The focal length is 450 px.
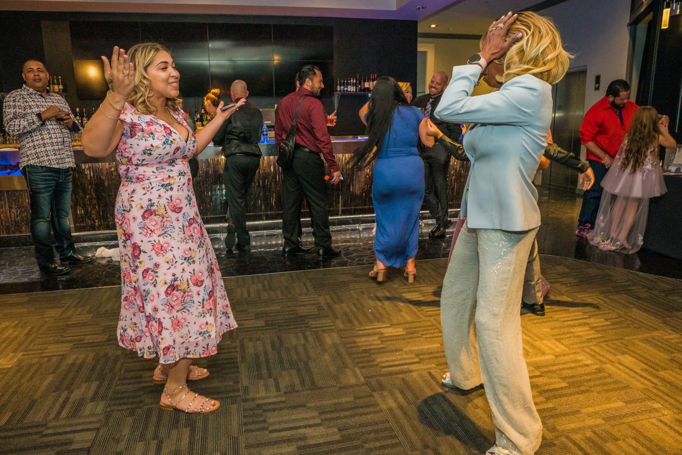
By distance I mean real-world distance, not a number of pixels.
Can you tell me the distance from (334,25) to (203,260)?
23.0ft

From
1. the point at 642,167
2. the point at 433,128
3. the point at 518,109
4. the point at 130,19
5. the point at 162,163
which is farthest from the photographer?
the point at 130,19

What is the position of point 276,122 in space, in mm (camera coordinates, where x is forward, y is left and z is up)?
(4083, 599, 972)

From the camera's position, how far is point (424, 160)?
15.9 feet

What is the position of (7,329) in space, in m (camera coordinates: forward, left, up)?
(2.84, 2.17, -0.66)

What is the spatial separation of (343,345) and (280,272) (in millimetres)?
1433

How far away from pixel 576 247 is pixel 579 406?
2930 mm

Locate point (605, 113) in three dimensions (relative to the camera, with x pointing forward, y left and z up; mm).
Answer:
(4801, -2771, 1206)

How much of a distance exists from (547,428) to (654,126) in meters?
3.51

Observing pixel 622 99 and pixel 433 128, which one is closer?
pixel 433 128

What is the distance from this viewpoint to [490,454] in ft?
5.78

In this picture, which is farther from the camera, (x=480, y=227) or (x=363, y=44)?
(x=363, y=44)

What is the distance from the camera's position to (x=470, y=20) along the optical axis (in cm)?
1019

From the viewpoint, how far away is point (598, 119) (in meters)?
4.83

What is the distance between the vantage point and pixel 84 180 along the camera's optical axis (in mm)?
4649

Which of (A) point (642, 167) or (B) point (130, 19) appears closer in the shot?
(A) point (642, 167)

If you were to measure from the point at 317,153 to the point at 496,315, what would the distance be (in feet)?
9.11

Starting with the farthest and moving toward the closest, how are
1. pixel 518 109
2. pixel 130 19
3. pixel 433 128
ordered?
pixel 130 19 → pixel 433 128 → pixel 518 109

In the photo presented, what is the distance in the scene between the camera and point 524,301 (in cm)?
313

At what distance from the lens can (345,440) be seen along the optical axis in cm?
188

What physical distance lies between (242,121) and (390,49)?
4.94 meters

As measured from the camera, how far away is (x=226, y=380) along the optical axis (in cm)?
231

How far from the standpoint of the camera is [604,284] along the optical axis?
362cm
